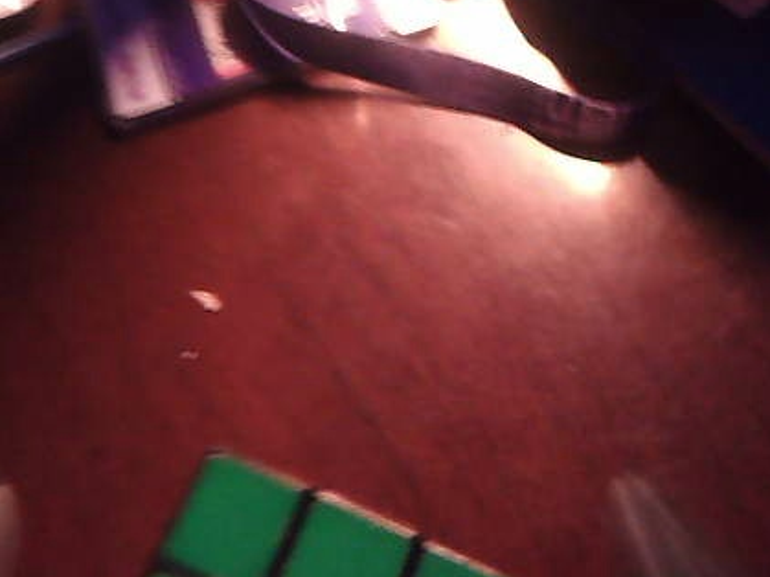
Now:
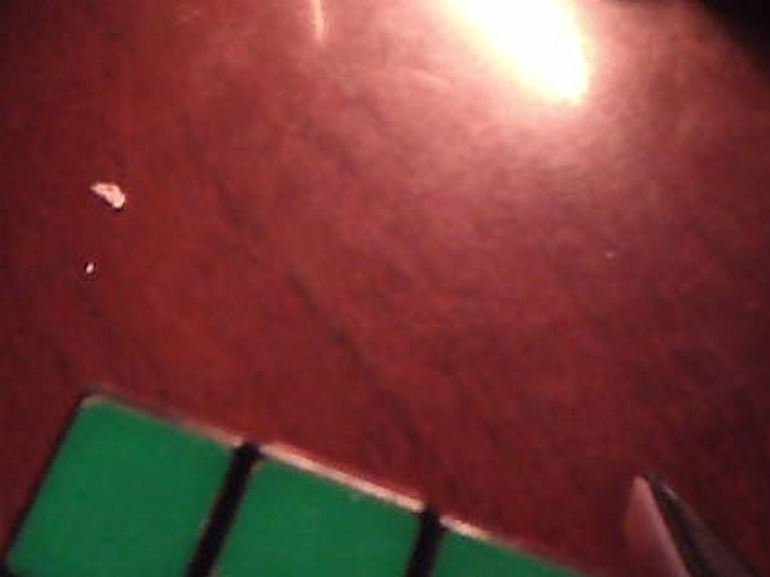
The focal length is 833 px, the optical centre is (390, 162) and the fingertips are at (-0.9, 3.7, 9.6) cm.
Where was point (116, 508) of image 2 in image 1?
[231, 523]
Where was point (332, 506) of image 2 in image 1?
[359, 532]
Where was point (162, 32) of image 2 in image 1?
[249, 175]
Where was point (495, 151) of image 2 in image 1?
[491, 282]
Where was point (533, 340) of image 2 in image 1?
[510, 430]
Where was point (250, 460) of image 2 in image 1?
[310, 500]
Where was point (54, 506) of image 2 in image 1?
[191, 521]
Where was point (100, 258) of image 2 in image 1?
[196, 348]
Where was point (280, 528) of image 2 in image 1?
[328, 541]
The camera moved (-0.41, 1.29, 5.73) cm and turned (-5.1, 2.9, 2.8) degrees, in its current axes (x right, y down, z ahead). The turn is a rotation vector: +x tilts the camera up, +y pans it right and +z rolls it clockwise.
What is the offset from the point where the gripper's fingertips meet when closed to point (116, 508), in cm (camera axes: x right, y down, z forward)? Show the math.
Match in image 1: (231, 523)
Lens distortion: small
Corrected for the turn = (231, 523) rotated by (5.1, -2.9, -2.8) degrees = (209, 449)
Disparity in x = 209 - 116 = 93 px
Pixels from centre = 209 - 390 = -181 px
Depth = (focal length × move right - pixels from centre × move ahead) / disparity = (833 × (-0.41) - (-181) × 5.73) / 93 = (-341.53 - (-1037.13)) / 93 = 695.6 / 93 = 7.5 cm
Right of the camera = (x - centre x) × depth / focal length = (116 - 390) × 7.5 / 833 = -2.5 cm
Down from the camera = (y - centre y) × depth / focal length = (508 - 162) × 7.5 / 833 = 3.1 cm
From the fingertips = (right, down, depth) - fingertips = (-2.5, 3.1, 7.5) - (-0.9, 3.7, 9.6) = (-1.6, -0.6, -2.1) cm
If I closed now, would that point be between the fingertips? maybe
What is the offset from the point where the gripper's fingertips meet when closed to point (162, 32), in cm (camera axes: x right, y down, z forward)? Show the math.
Match in image 1: (249, 175)
Lens distortion: small
Corrected for the turn = (249, 175) rotated by (5.1, -2.9, -2.8) degrees = (204, 109)
Disparity in y = 109 - 32 = 77 px
Pixels from centre = 109 - 162 = -53 px
Depth = (focal length × move down - pixels from centre × move ahead) / disparity = (833 × 1.29 - (-53) × 5.73) / 77 = (1074.57 - (-303.69)) / 77 = 1378.26 / 77 = 17.9 cm
Right of the camera = (x - centre x) × depth / focal length = (162 - 390) × 17.9 / 833 = -4.9 cm
Down from the camera = (y - centre y) × depth / focal length = (32 - 162) × 17.9 / 833 = -2.8 cm
From the fingertips = (right, down, depth) - fingertips = (-4.9, -2.8, 17.9) - (-0.9, 3.7, 9.6) = (-4.0, -6.5, 8.3) cm
If I closed now, would that point be between the fingertips? no
